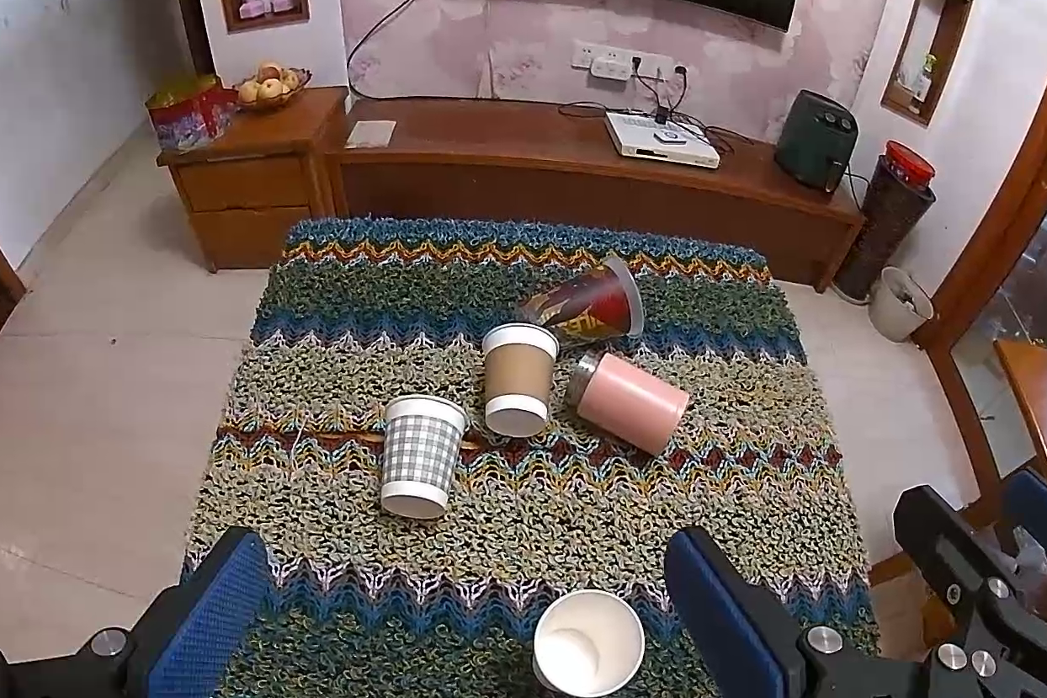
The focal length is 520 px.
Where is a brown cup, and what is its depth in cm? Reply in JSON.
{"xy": [518, 378], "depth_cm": 43.6}
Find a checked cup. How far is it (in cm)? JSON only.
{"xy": [417, 454], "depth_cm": 39.9}
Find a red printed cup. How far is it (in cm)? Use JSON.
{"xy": [586, 310], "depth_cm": 48.6}
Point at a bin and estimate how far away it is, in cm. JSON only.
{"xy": [895, 314], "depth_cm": 137.5}
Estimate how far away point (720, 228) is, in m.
1.429
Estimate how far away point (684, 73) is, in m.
1.372
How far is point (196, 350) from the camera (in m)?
1.374
